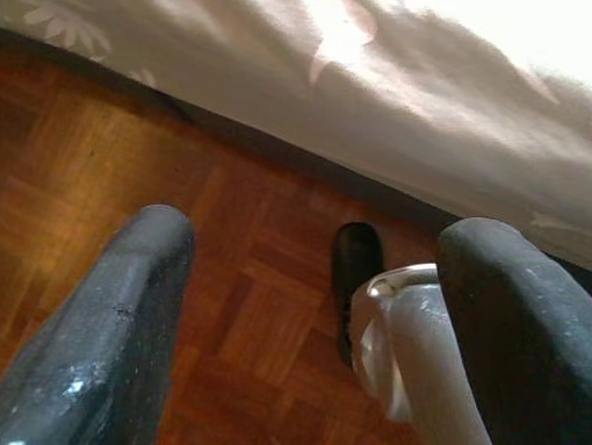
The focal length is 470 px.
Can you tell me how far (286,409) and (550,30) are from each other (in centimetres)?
60.4

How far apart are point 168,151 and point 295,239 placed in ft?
0.754

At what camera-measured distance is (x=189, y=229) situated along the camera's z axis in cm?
9.8

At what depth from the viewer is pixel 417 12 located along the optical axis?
238 mm

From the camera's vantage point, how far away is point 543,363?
0.065 meters

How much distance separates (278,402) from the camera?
684mm

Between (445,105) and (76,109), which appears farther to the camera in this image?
(76,109)

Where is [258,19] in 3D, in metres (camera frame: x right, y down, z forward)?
(-0.021, -0.115, 0.255)

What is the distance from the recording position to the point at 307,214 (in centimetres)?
67.2

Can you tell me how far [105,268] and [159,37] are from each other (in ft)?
0.884

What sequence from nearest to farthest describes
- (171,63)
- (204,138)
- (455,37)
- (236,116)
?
1. (455,37)
2. (171,63)
3. (236,116)
4. (204,138)

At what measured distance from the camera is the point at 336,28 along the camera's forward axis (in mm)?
248

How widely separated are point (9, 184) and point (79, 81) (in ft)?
0.633

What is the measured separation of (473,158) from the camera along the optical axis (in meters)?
0.268

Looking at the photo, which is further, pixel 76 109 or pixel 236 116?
pixel 76 109

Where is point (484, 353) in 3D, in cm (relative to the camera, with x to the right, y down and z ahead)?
(3.5, 2.4, 8.5)

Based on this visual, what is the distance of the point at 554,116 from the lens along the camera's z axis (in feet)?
0.787

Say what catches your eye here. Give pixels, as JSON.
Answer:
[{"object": "silvery cylinder", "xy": [419, 375]}]
